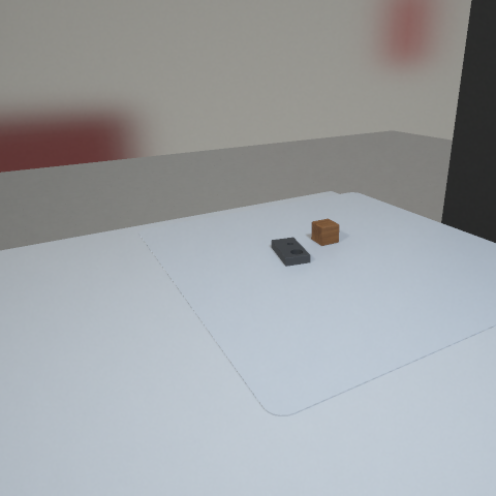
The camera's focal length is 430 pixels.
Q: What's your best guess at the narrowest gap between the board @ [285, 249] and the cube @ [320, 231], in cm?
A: 2.9
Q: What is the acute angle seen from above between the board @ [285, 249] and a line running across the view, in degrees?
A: 77
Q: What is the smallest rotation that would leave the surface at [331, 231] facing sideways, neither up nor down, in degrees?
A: 1
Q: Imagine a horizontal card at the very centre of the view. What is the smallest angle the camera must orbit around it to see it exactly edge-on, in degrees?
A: 23
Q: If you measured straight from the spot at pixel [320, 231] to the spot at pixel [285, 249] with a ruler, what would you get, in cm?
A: 5.9
